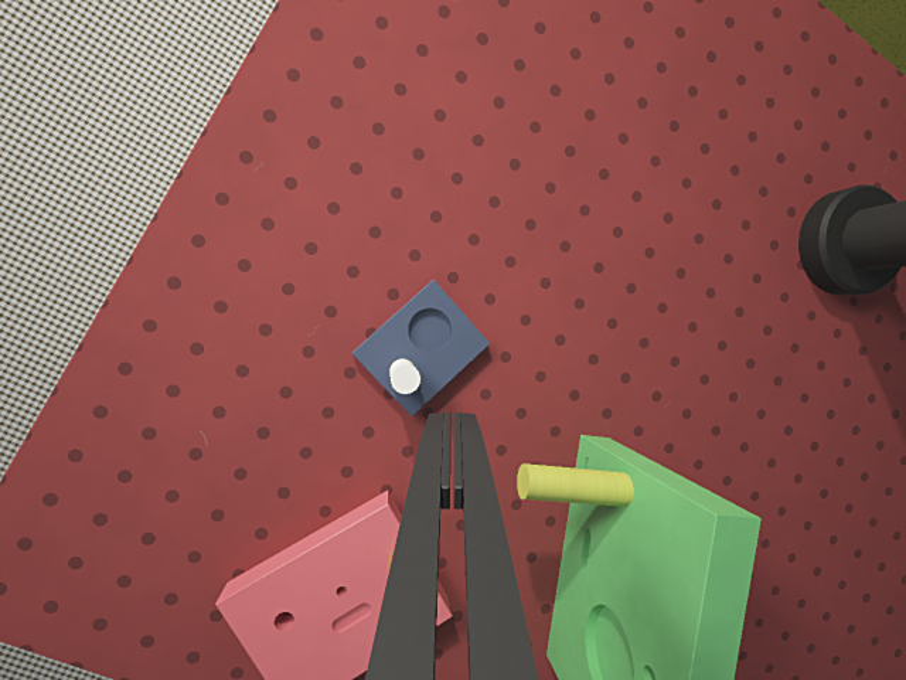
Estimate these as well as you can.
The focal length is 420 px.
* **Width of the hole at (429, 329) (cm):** 3 cm
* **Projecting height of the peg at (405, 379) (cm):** 4 cm
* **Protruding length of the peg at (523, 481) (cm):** 7 cm
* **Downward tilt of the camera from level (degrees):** 80°
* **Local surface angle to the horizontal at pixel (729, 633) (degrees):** 0°
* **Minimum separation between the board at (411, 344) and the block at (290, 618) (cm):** 6 cm
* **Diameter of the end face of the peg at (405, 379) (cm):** 2 cm
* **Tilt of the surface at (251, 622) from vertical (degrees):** 90°
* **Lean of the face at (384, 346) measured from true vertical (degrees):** 90°
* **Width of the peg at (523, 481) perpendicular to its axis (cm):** 2 cm
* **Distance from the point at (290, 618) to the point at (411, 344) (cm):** 21 cm
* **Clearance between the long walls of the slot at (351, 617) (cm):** 1 cm
